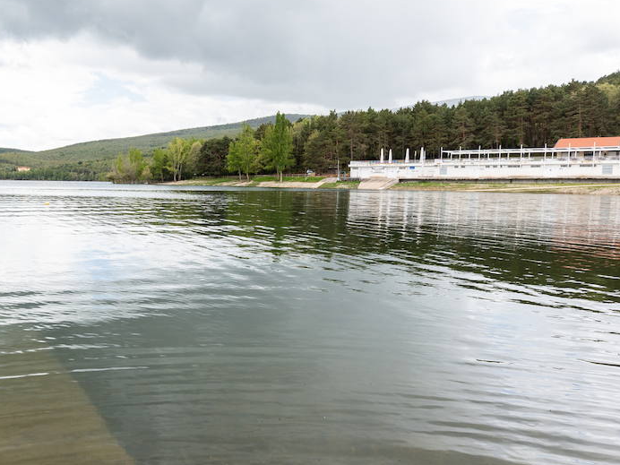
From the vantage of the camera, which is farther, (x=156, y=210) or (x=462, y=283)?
(x=156, y=210)

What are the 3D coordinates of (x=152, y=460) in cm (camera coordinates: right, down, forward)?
(-226, 325, 695)

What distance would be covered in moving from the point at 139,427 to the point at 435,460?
445 centimetres

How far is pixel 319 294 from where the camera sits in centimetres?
1871

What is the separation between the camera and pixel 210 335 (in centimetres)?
1305

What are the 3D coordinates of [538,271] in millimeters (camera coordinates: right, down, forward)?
(9452, 1707, 25424)

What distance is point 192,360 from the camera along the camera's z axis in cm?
1113

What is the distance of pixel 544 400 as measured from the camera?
10779 mm

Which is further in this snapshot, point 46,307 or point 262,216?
point 262,216

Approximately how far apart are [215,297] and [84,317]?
188 inches

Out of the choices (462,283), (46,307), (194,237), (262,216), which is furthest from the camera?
(262,216)

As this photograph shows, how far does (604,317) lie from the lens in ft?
57.5

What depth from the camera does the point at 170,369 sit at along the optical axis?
10.5 m

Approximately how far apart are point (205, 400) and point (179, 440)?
1604 millimetres

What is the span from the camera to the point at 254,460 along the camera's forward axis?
7.31m

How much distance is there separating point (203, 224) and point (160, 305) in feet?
92.5

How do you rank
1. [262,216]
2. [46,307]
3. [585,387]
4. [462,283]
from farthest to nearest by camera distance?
1. [262,216]
2. [462,283]
3. [46,307]
4. [585,387]

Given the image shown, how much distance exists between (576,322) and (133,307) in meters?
12.8

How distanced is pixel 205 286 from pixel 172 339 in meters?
6.66

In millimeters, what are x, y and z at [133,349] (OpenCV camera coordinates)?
(-4210, 2795, 11436)

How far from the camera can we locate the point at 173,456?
7.15m

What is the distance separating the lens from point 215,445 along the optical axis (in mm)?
7616
